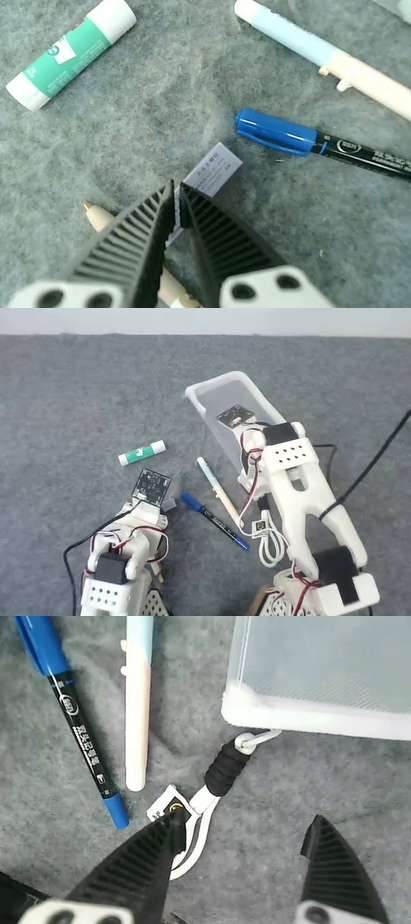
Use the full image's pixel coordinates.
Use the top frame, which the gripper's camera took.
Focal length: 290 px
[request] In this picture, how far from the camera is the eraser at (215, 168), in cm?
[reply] 15.3
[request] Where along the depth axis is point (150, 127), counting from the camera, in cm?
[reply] 17.8
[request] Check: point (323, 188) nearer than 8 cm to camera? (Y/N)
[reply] N
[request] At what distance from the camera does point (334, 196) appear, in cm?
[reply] 15.2
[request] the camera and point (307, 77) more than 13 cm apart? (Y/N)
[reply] Y
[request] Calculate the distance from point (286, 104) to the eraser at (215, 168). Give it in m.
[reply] 0.057
